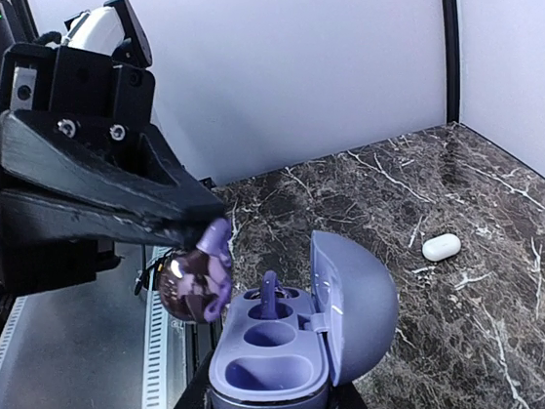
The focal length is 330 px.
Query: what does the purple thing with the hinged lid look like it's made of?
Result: Smooth plastic
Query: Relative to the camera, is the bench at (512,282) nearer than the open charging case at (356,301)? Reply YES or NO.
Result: NO.
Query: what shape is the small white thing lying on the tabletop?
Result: It's a rounded, pill-like oval.
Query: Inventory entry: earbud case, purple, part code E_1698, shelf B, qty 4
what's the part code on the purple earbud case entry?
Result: The part code is E_1698.
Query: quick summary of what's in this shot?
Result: A purple case with its lid open sits in the foreground beside a black robot gripper, with a dark marble-patterned surface and a small white rounded object behind.
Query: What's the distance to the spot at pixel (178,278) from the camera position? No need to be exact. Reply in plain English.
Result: Relative to the camera, the spot at pixel (178,278) sits at a depth of 75 mm.
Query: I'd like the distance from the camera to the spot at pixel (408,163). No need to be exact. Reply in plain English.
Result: The spot at pixel (408,163) is at a depth of 716 mm.
